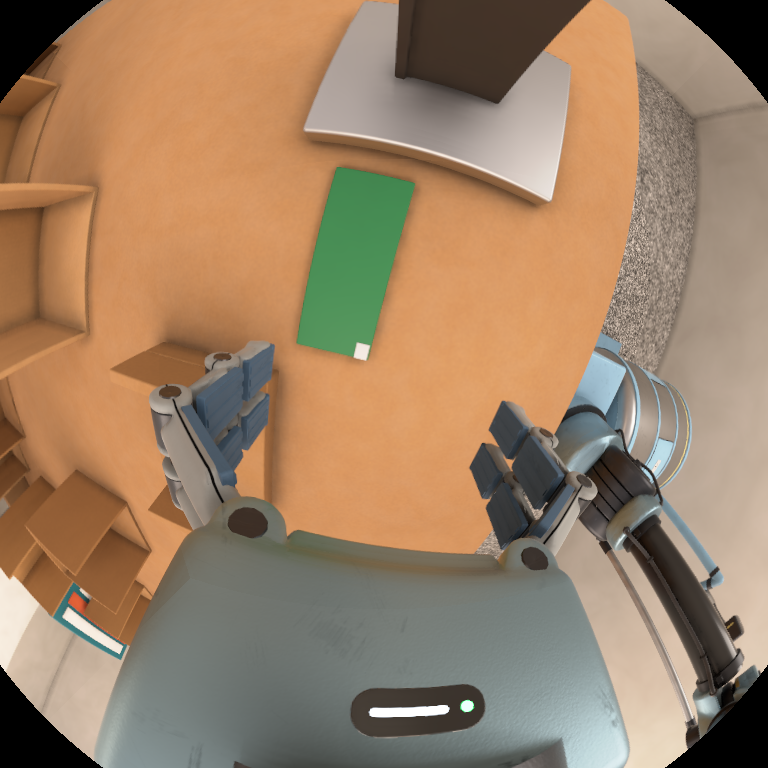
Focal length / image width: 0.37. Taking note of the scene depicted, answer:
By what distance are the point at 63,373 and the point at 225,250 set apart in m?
0.613

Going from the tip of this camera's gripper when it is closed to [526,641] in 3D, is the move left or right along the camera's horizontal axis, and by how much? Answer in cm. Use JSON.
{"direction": "right", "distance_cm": 2.6}

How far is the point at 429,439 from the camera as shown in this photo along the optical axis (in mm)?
438

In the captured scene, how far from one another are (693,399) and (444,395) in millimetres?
1566

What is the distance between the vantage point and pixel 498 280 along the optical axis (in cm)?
34.2

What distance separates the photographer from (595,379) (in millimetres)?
519

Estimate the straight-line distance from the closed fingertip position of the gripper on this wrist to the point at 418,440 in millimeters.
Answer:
305

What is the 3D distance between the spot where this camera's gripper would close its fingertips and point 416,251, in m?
0.259

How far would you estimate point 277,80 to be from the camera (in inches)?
8.57

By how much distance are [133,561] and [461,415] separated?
1139 mm

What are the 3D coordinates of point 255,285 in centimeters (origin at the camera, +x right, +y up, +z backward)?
(-17.3, 13.3, -34.4)

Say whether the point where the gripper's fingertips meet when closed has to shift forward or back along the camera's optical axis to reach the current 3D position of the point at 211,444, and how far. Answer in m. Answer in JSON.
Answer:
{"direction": "back", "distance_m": 0.087}

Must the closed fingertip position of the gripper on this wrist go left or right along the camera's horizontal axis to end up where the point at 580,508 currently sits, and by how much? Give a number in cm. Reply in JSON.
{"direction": "right", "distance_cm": 7.4}

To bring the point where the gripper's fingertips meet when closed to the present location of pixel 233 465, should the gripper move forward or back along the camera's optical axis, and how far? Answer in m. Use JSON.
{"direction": "back", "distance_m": 0.040}

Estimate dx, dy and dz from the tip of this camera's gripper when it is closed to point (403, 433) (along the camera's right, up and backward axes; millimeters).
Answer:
(31, -60, -286)

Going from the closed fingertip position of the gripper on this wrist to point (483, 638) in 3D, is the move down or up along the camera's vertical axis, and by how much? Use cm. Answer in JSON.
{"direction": "down", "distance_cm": 2.6}

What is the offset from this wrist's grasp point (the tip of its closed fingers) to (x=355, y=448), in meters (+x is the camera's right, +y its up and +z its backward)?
(-0.044, -0.087, -0.297)

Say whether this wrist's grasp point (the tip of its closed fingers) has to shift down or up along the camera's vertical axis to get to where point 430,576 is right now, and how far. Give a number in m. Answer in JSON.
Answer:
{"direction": "down", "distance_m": 0.020}

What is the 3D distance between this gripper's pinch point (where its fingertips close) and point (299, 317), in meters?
0.264

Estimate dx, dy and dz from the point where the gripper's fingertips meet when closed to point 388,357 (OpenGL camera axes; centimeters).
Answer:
(0.7, 5.1, -23.8)
